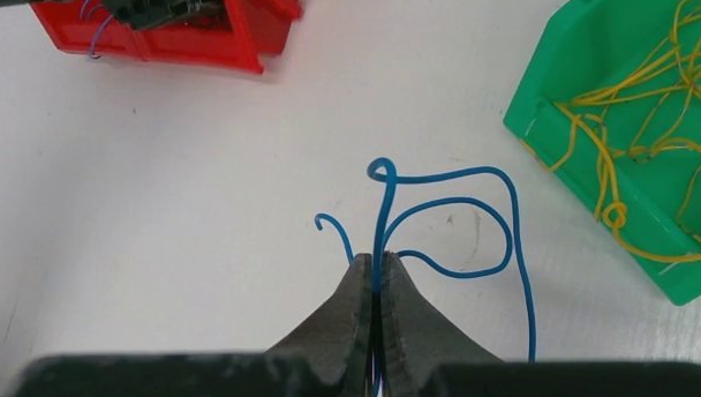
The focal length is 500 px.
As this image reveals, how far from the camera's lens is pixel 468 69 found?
304 millimetres

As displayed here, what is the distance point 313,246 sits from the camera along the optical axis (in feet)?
1.086

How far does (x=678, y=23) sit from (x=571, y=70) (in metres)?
0.068

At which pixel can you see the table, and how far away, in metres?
(181,210), 0.394 metres

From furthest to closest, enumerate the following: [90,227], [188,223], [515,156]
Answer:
[90,227] → [188,223] → [515,156]

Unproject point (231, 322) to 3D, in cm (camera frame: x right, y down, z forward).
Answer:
(-8.2, 8.6, 35.0)

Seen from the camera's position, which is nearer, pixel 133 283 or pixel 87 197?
pixel 133 283

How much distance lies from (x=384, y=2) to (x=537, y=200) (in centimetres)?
17.5

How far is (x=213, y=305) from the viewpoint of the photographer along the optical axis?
0.360 m

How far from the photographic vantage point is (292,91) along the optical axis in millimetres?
367

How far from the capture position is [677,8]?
9.04 inches

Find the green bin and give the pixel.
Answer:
[596,20]

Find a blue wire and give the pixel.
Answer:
[510,223]

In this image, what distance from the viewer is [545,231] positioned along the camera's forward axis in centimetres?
26.3

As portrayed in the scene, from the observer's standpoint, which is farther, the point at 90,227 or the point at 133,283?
the point at 90,227

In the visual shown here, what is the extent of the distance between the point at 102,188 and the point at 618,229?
41.0 cm

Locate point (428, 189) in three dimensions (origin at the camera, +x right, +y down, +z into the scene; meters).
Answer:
(0.048, -0.005, 0.301)

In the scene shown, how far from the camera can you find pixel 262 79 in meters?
0.383

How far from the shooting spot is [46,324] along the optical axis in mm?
444

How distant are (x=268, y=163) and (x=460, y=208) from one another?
0.148 metres
